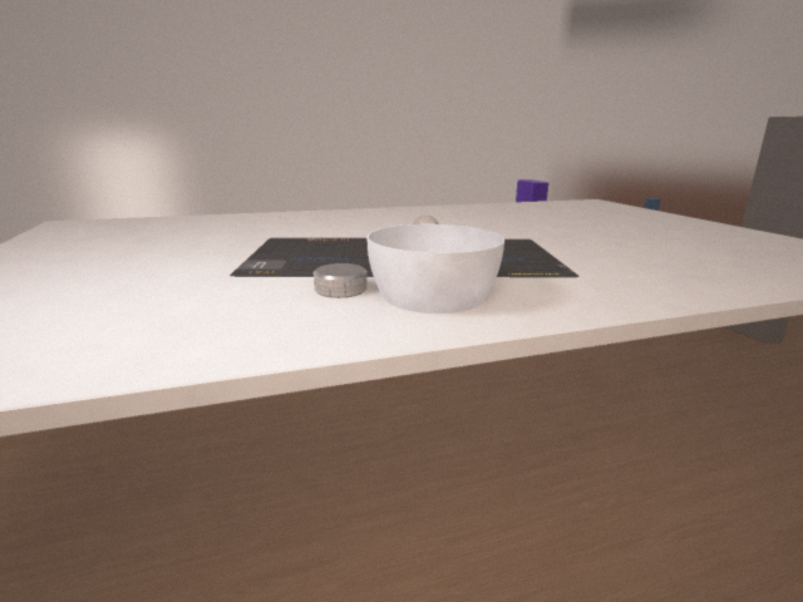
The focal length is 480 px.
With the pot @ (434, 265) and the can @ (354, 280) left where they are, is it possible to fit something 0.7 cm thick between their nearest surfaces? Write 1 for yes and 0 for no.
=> 1
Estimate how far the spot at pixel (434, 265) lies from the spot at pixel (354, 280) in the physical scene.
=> Approximately 15.6 cm
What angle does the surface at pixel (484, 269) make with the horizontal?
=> Approximately 82 degrees
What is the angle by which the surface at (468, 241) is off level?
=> Approximately 83 degrees
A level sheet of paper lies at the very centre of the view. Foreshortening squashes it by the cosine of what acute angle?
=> Approximately 70 degrees
